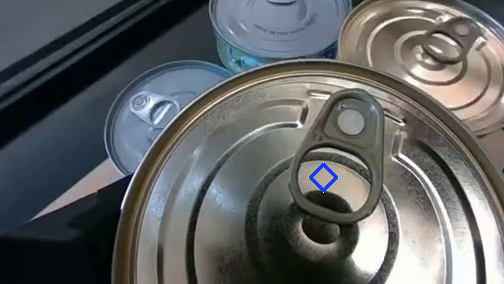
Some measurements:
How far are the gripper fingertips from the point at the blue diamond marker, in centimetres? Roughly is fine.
About 3 cm.
